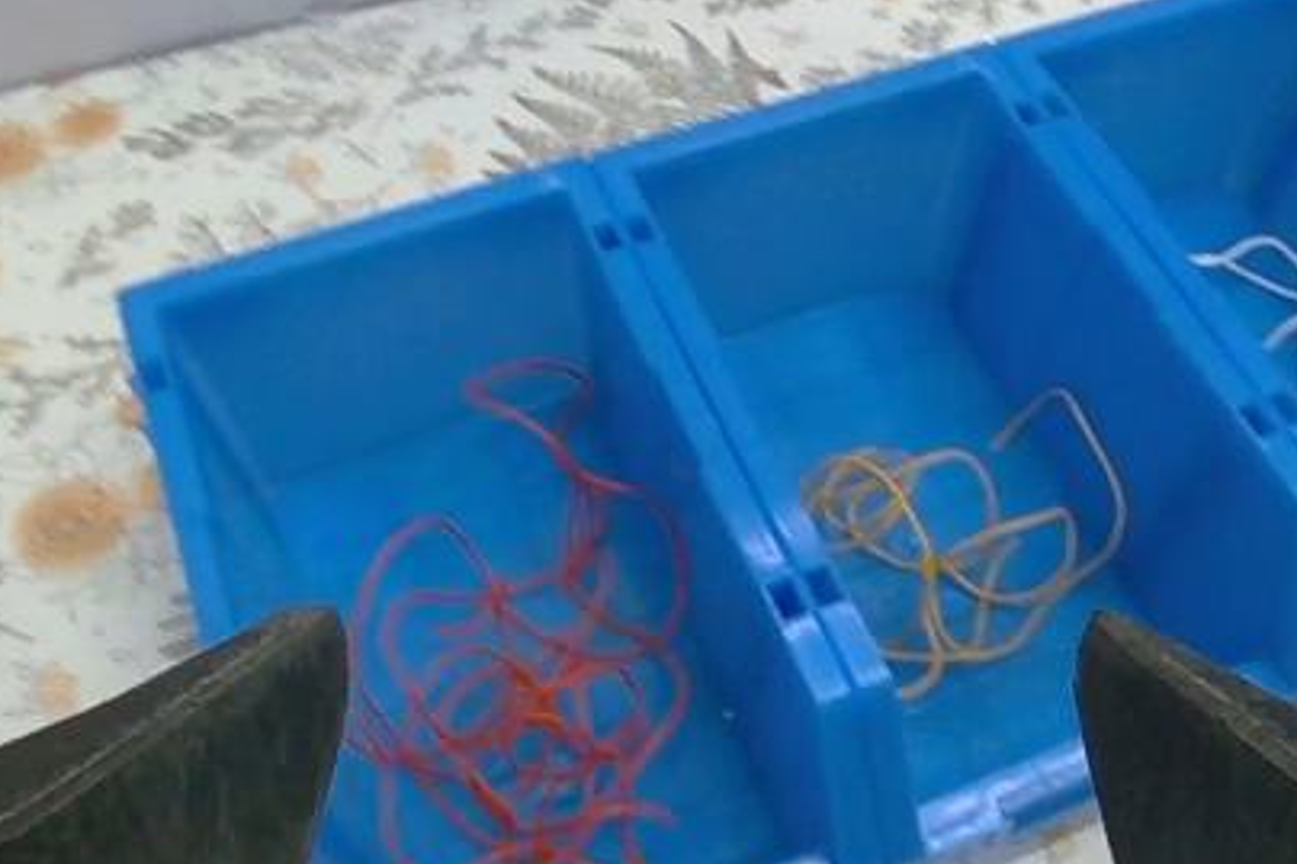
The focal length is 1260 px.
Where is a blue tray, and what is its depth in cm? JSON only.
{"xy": [881, 258], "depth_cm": 50.0}
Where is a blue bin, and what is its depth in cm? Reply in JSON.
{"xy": [1256, 104], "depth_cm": 51.2}
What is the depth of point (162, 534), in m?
0.464
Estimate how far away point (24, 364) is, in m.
0.501
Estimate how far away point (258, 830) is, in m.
0.123
